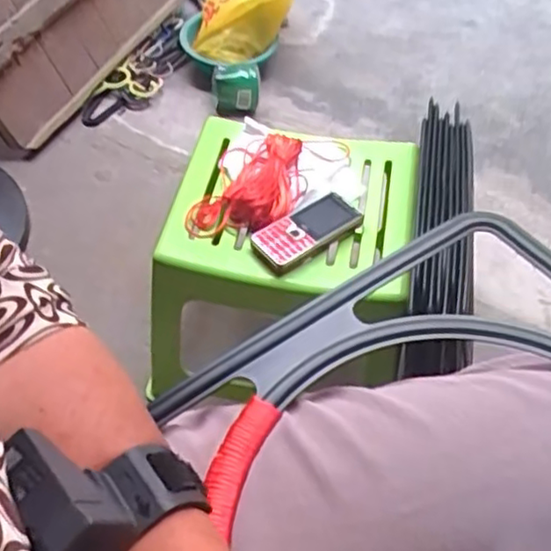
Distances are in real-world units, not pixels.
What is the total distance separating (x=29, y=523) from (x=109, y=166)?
1104 mm

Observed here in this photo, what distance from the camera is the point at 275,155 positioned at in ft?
2.717

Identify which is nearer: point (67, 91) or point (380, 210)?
point (380, 210)

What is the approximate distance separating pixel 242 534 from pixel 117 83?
1269 millimetres

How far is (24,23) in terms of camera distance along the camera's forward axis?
120.2 cm

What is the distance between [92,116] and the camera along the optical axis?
1392 millimetres

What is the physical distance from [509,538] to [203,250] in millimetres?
491

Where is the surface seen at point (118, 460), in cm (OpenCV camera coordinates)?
(-6.8, 8.0, 29.4)

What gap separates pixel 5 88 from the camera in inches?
47.37

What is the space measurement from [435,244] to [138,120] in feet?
3.559

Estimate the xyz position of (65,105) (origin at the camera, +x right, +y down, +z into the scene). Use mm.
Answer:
(-413, -335, 1305)

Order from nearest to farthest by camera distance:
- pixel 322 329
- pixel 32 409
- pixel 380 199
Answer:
pixel 32 409, pixel 322 329, pixel 380 199

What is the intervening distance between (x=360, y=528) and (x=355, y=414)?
61mm

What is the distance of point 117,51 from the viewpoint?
144.1 centimetres

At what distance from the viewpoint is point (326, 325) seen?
0.397m

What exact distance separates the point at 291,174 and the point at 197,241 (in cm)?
15.6

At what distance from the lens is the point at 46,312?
1.116ft

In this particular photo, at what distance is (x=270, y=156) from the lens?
0.836 metres

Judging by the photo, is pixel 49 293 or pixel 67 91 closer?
pixel 49 293

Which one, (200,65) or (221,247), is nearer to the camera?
(221,247)

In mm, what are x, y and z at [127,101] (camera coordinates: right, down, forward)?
(-315, -371, 1416)

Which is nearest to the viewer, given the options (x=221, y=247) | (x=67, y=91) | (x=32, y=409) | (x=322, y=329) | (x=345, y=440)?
(x=32, y=409)

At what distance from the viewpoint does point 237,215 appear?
77.7 cm
